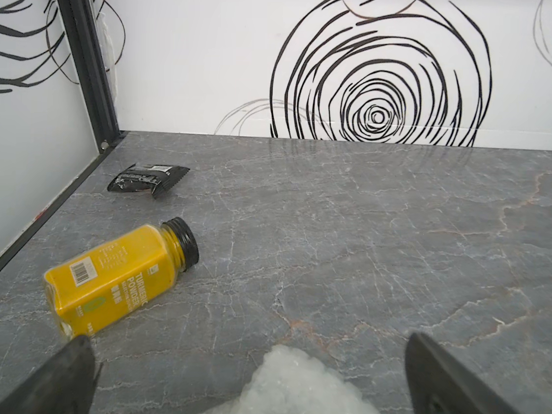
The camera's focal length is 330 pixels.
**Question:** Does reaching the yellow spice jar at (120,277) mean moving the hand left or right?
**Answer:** With the gripper as reference, the yellow spice jar at (120,277) sits to the left.

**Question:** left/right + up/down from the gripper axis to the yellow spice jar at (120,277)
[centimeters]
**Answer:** Aligning the claw with the yellow spice jar at (120,277) in gripper coordinates takes 8.8 centimeters to the left and 8.1 centimeters down.

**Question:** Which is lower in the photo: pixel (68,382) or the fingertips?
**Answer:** Pixel (68,382) is lower in the photo.

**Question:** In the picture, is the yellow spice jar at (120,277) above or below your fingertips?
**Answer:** The yellow spice jar at (120,277) appears above the fingertips in the picture.

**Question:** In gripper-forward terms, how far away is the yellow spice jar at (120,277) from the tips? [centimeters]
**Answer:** The forward offset of the yellow spice jar at (120,277) from the gripper's fingertips along the gripper's axis is 10.4 centimeters.

